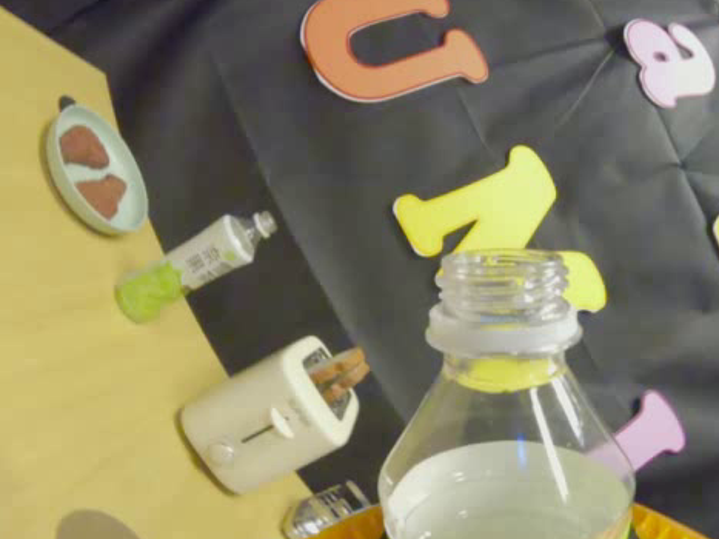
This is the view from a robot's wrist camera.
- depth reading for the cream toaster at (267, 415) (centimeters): 48.0
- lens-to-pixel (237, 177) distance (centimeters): 76.6
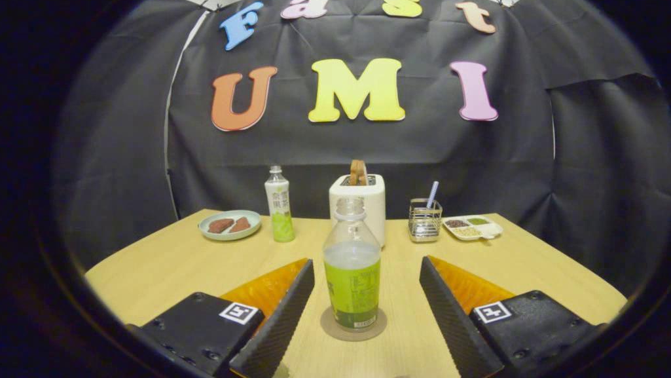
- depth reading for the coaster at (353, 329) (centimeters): 21.4
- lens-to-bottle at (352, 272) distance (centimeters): 18.3
